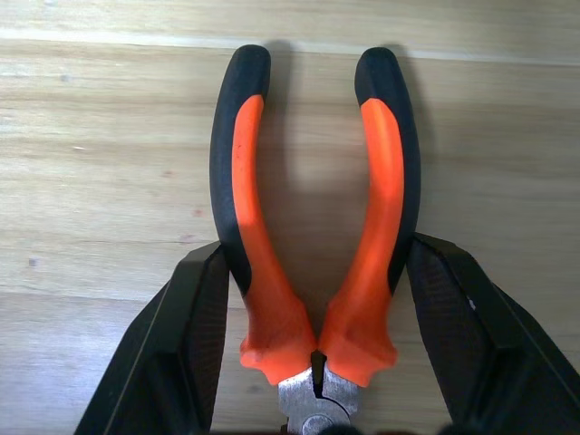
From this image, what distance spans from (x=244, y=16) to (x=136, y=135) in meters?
0.050

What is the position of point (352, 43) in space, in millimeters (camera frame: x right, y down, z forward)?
(21, -54, 111)

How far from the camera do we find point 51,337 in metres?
0.111

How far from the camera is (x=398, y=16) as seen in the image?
11.1cm

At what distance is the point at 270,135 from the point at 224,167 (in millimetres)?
23

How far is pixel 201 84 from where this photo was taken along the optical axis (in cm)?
11.1

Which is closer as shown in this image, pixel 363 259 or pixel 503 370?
pixel 503 370

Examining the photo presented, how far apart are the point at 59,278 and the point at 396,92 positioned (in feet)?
0.377

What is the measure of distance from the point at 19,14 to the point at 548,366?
16.5 cm

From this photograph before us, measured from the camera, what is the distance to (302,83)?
11.1cm

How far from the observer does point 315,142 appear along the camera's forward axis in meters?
0.110

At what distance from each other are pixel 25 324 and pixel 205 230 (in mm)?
64

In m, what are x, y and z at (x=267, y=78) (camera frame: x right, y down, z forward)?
(-0.005, -0.039, 0.100)

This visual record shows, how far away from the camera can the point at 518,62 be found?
11.0cm

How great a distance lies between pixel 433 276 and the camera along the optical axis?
0.083 metres

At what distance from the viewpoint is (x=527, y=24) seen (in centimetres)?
11.0

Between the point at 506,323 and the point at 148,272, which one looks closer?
the point at 506,323

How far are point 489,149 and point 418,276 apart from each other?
0.050 m

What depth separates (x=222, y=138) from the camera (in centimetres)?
9.5

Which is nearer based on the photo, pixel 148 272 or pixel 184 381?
pixel 184 381

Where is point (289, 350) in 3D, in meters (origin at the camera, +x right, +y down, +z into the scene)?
(0.001, 0.034, 0.092)
